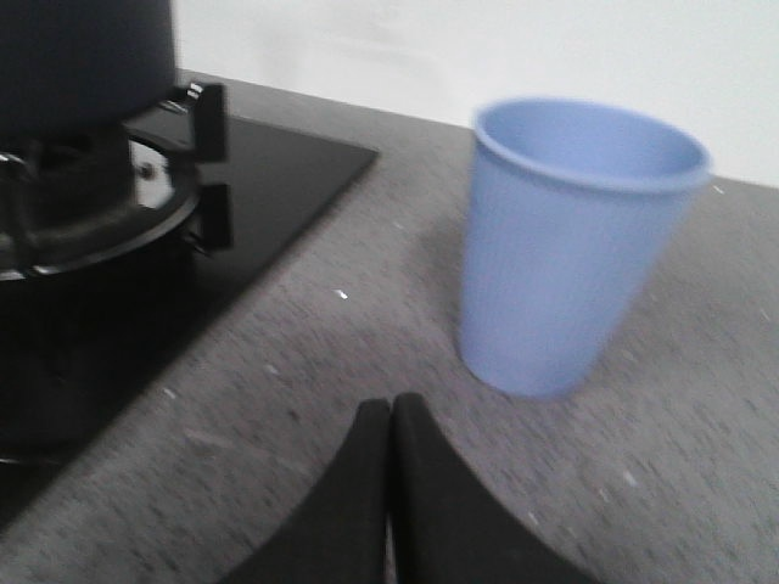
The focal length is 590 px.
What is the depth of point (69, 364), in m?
0.239
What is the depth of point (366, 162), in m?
0.434
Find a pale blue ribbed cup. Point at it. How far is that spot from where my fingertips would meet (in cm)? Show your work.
Where the fingertips would meet: pixel (397, 441), depth ~ 11.7 cm
Pale blue ribbed cup: pixel (582, 187), depth ~ 17.8 cm
Forward = object depth - fingertip depth = 17.8 - 11.7 = 6.1 cm
Right of the fingertips ~ 5.5 cm
Down from the fingertips ~ -5.9 cm
Distance = sqrt(forward**2 + right**2 + down**2) = sqrt(6.1**2 + 5.5**2 + (-5.9)**2) = 10.1 cm
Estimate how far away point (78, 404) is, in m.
0.223
